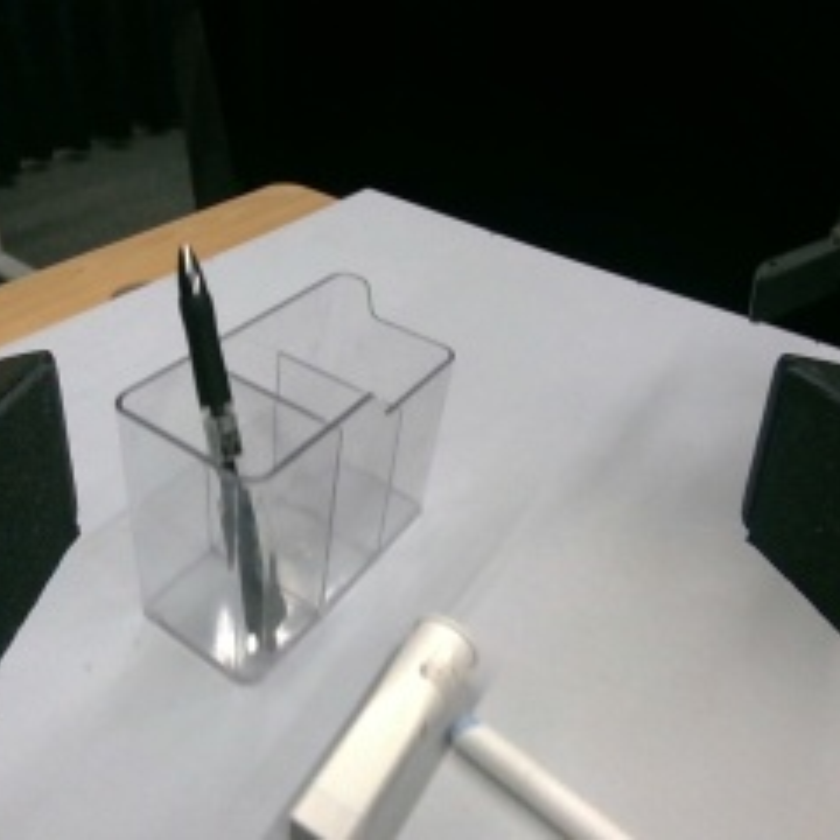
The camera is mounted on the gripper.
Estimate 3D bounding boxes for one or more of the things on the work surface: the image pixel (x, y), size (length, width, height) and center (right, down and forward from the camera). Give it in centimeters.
clear plastic pen holder: [337, 407]; [13.3, 7.1, 10.1]; [-4.7, 1.9, 29.7] cm

